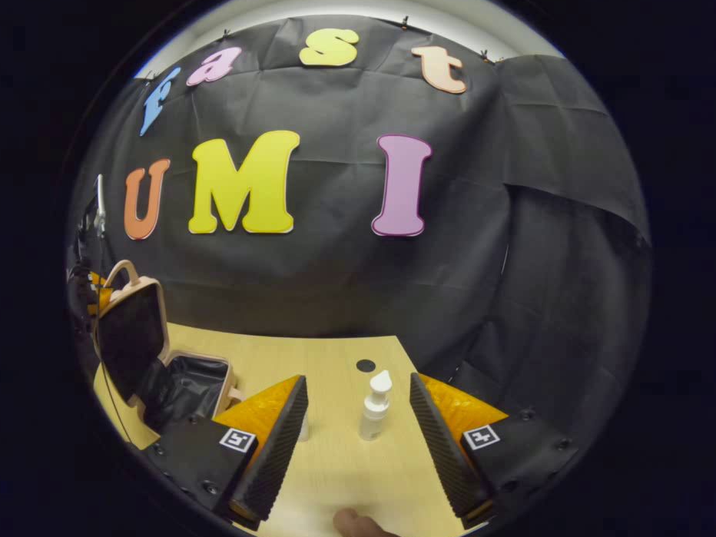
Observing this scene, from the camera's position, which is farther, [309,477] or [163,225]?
[163,225]

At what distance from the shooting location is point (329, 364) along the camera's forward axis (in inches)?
26.24

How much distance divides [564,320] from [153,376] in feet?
3.93

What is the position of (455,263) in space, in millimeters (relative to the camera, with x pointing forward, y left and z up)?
(812, -332, 26)

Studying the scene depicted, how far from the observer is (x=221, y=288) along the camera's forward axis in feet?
2.28

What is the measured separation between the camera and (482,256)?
0.81 m

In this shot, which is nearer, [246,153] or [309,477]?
[309,477]

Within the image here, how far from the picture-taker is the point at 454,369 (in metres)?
0.98

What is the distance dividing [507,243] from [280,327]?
880 millimetres

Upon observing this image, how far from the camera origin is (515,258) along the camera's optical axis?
80.3cm

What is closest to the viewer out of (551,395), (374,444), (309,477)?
(309,477)

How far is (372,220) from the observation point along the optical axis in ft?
2.31

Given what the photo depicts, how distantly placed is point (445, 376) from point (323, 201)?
0.96m

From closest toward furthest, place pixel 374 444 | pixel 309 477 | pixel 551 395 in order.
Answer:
1. pixel 309 477
2. pixel 374 444
3. pixel 551 395

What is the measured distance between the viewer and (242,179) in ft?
2.02

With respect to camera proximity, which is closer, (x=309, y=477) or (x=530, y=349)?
(x=309, y=477)

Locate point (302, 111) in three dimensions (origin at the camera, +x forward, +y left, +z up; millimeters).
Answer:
(577, 153, 515)

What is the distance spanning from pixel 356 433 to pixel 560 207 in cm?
94.4

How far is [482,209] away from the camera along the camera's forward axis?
0.78 m

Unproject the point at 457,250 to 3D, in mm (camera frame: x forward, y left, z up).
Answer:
(799, -333, 76)

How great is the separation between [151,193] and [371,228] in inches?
28.95

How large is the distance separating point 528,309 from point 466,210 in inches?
17.81

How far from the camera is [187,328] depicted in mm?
720
